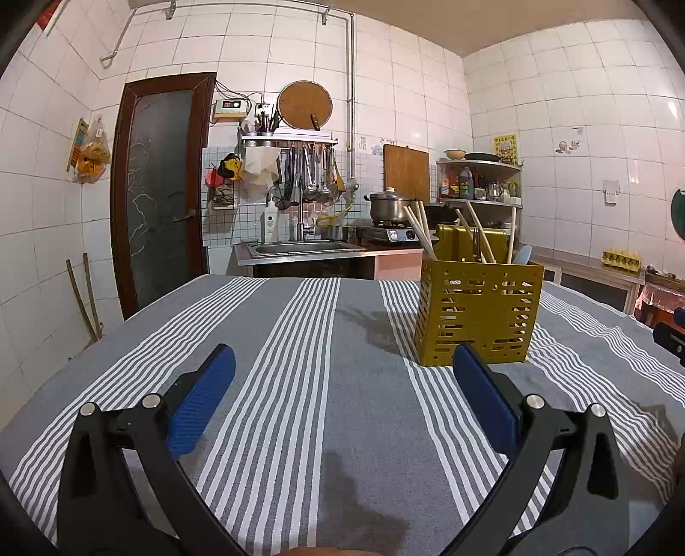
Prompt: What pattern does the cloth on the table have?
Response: It has groups of white stripes on a gray background.

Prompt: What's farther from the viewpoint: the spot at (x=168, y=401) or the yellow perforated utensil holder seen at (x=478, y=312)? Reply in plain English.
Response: Between the spot at (x=168, y=401) and the yellow perforated utensil holder seen at (x=478, y=312), the one lying at greater depth is the yellow perforated utensil holder seen at (x=478, y=312).

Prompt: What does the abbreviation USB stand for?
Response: Universal Serial Bus

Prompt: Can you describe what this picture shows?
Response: A two-fingered gripper with blue pads reaches over a cloth-covered table in a tiled kitchen, with a sink, a stove, hanging utensils and shelves in the background.

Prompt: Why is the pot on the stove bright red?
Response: The pot isn't red; it is a silvery metal color.

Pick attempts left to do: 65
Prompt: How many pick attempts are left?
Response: 65 pick attempts

